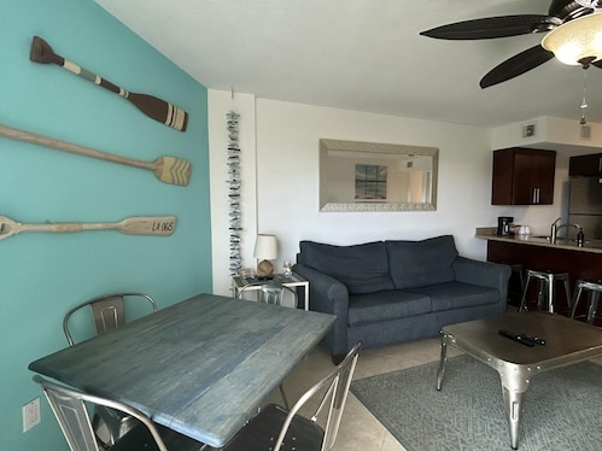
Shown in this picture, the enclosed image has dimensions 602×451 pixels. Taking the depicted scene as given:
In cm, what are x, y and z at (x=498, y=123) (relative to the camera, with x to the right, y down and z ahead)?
(258, -133, 390)

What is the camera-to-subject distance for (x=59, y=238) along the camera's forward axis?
1.43m

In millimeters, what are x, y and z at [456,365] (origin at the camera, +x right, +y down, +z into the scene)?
(1281, 1152, 2458)

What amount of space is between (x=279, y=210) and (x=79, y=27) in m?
2.05

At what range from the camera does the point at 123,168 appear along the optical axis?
1.81 meters

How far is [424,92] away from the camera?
9.25 feet

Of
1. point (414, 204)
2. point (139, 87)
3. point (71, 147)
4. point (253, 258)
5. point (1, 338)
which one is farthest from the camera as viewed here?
point (414, 204)

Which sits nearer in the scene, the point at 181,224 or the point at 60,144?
the point at 60,144

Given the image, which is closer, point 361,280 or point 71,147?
point 71,147

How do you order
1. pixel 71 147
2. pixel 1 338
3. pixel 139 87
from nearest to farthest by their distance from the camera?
pixel 1 338 → pixel 71 147 → pixel 139 87

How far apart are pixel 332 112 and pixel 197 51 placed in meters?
1.62

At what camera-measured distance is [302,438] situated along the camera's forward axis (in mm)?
1200

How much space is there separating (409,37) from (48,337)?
2.52m

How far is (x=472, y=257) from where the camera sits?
414cm

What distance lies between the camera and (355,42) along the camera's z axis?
195 cm

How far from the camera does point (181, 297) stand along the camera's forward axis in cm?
240

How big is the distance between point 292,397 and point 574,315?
3.31m

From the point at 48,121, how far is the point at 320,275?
2049 millimetres

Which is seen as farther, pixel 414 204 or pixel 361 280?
pixel 414 204

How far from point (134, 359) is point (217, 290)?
1730 mm

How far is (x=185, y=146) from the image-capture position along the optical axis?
8.03 ft

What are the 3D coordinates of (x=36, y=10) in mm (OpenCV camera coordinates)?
(-1124, -919, 1328)

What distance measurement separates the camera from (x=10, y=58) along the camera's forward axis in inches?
48.4
